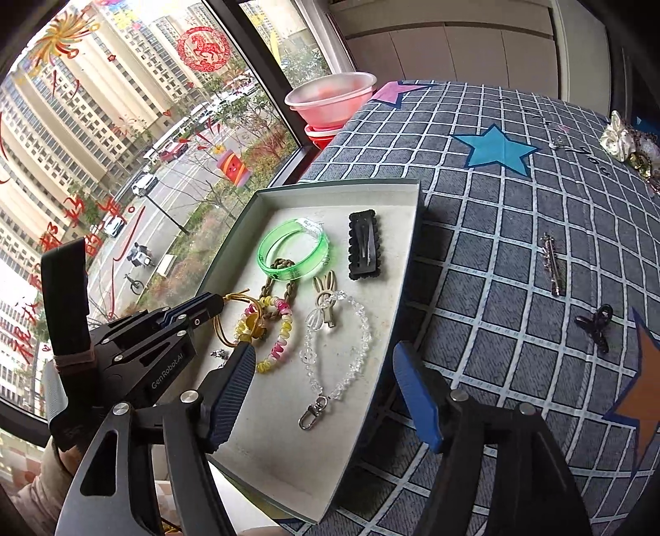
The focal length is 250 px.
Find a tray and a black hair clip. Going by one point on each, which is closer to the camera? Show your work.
Tray: pixel (287, 466), depth ~ 16.1 cm
Black hair clip: pixel (363, 229), depth ~ 23.9 cm
Compare the depths: 16.1 < 23.9
Closer: tray
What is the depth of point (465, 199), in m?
0.220
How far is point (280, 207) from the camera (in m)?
0.319
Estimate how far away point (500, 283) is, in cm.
16.8
